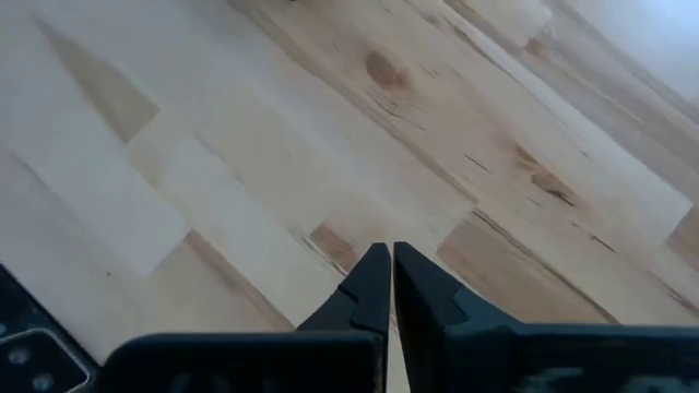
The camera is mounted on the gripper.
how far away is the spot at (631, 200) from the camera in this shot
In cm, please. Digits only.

22

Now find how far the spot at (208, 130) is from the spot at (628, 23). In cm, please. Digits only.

29

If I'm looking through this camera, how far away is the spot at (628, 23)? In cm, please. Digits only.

24

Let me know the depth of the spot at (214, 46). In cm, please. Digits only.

23

